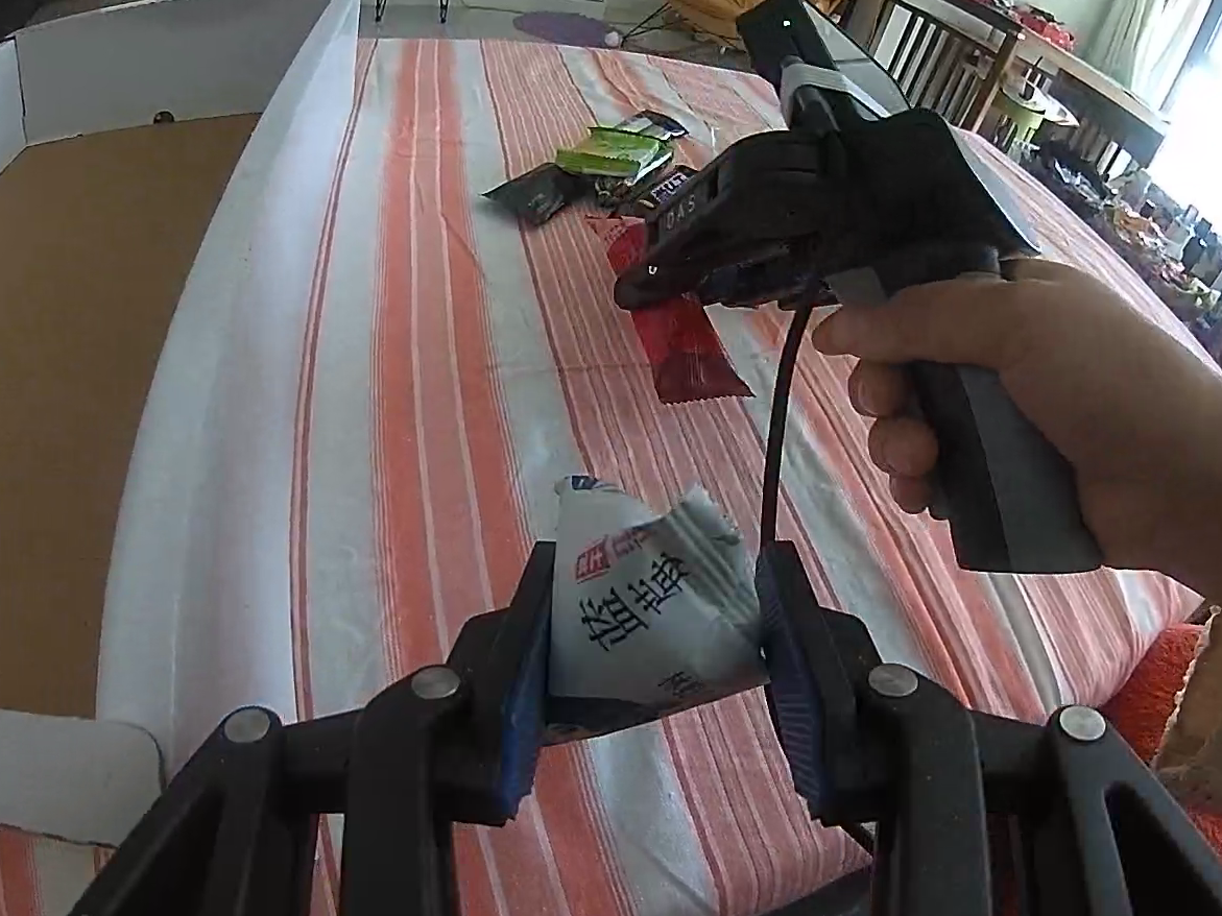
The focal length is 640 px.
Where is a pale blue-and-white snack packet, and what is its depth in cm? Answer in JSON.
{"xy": [643, 598], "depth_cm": 9.7}
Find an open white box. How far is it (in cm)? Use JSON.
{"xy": [278, 139], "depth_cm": 18.8}
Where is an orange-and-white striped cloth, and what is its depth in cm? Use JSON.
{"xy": [445, 327], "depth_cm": 28.3}
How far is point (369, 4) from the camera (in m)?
2.130
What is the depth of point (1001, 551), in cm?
13.9
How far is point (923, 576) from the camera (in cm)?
25.4
